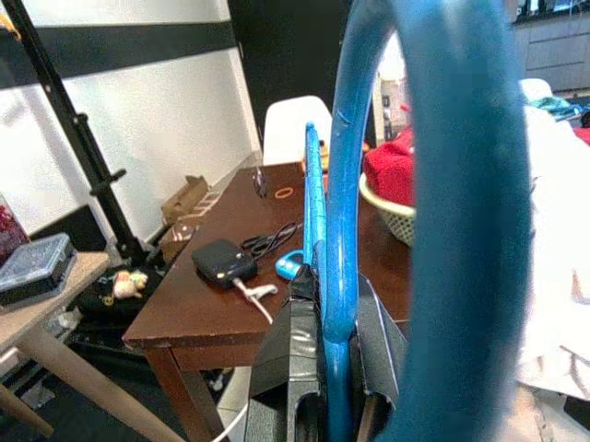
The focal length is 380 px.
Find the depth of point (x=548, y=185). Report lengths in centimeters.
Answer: 39.5 centimeters
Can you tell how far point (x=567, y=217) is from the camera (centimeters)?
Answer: 37.3 centimeters
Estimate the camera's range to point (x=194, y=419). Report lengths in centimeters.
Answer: 55.6 centimeters
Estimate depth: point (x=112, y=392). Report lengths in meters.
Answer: 0.806 meters
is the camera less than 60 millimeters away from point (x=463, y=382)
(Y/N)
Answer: Y
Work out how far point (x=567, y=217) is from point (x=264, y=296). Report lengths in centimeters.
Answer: 36.7 centimeters
